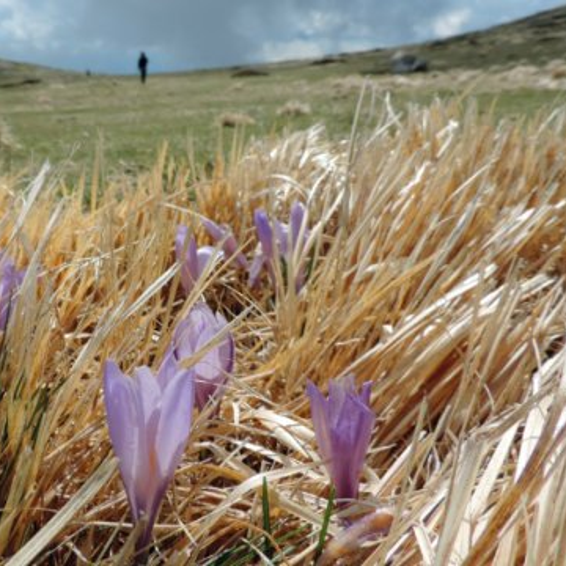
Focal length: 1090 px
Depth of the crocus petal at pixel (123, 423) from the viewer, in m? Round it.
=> approx. 0.28 m
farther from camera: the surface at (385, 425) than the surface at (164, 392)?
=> yes
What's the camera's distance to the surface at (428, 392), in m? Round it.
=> approx. 0.35 m
